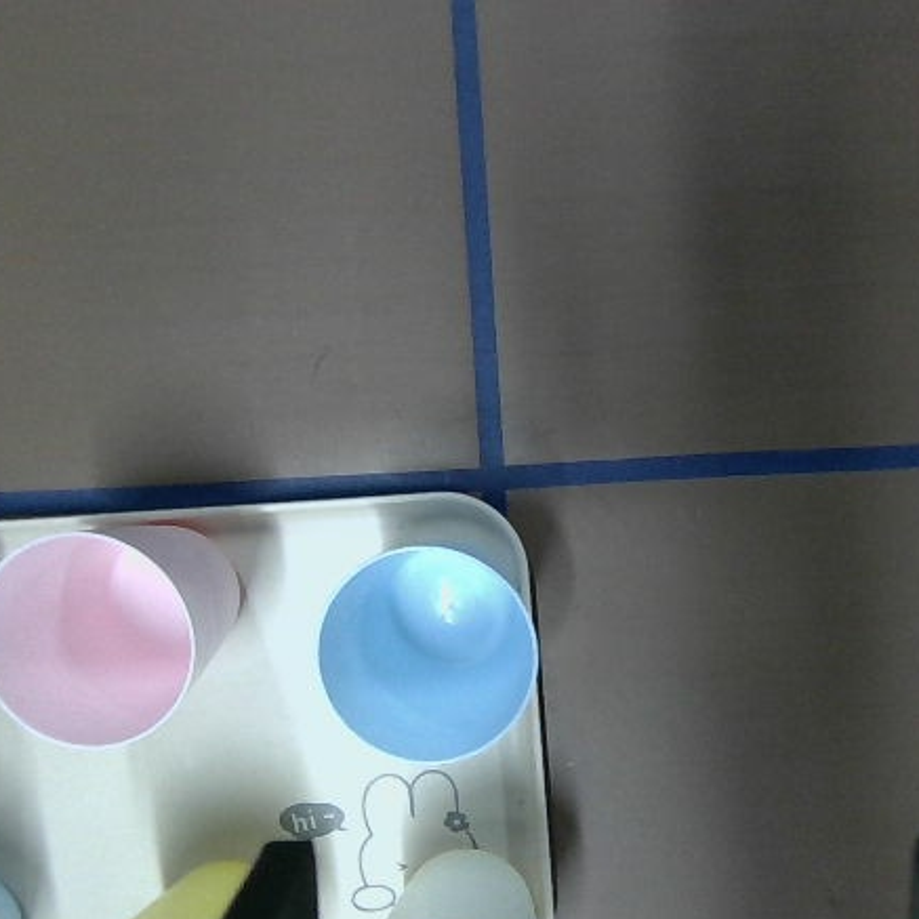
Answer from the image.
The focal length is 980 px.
(1) Width of the cup @ column 427, row 642 please.
Solution: Approximately 0.077 meters.
(2) what depth is the cup @ column 427, row 642 at
Solution: Approximately 0.416 meters.
